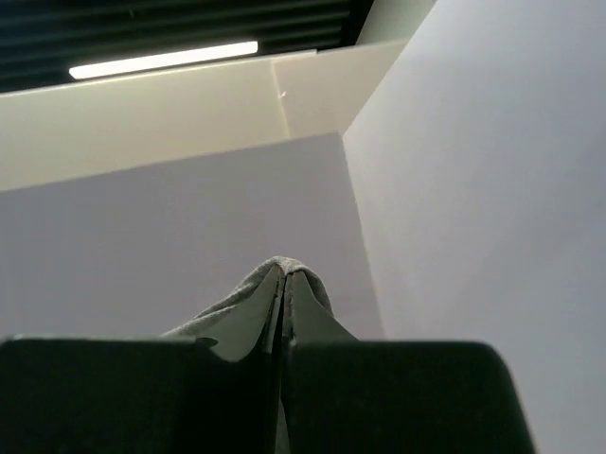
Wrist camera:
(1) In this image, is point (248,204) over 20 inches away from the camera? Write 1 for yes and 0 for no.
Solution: 1
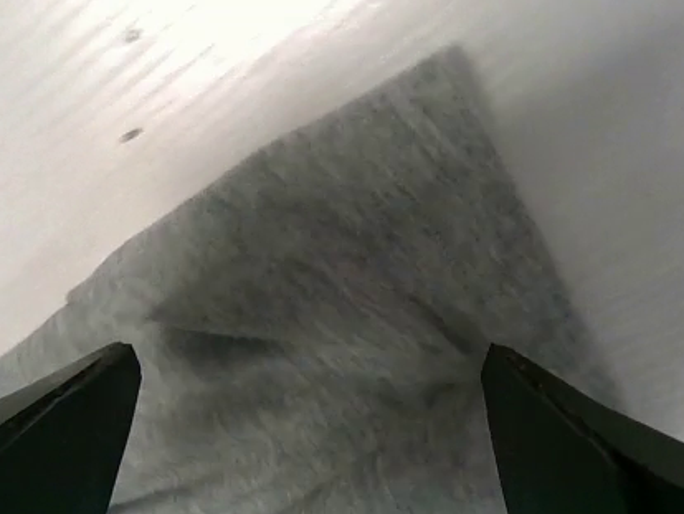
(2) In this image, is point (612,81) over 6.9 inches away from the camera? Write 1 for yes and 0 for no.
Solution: 0
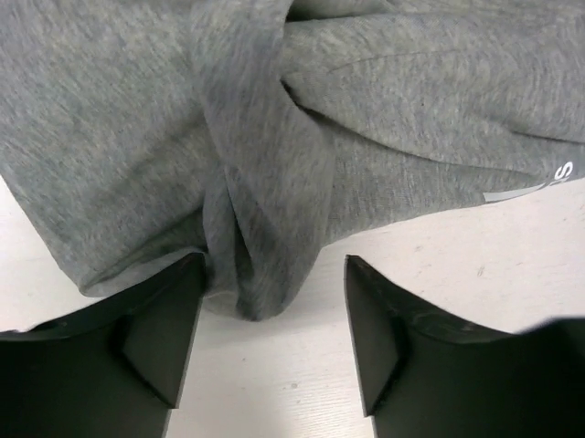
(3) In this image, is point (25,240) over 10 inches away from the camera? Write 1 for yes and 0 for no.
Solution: 0
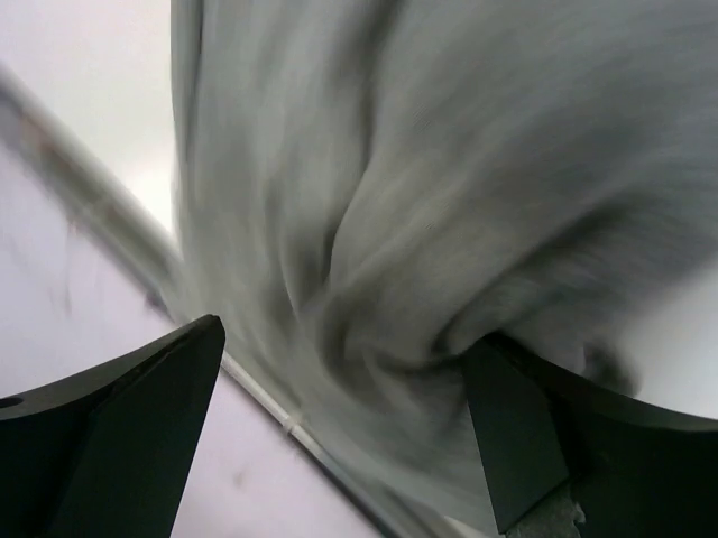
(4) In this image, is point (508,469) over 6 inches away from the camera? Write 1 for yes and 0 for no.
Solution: 0
